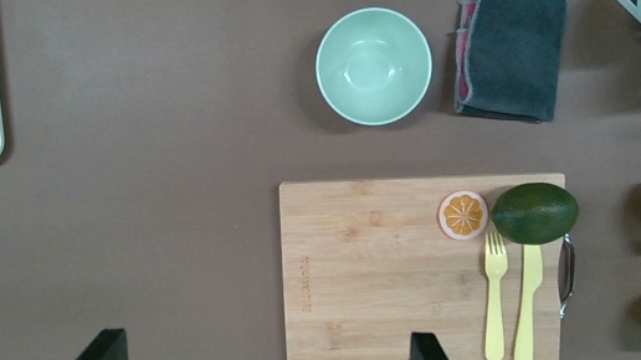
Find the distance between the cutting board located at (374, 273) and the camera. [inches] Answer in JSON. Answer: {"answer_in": 22.3}
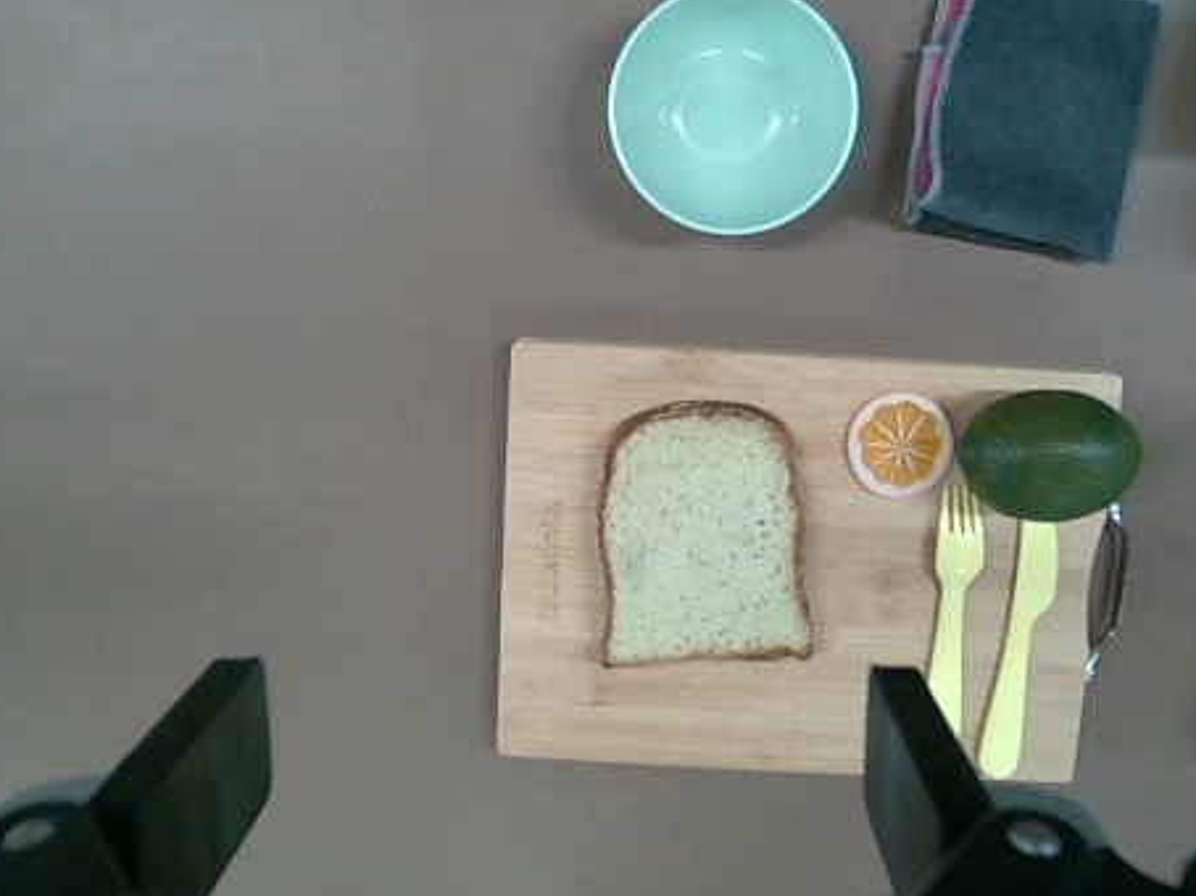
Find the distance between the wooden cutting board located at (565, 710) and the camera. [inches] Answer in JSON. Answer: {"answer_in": 22.5}
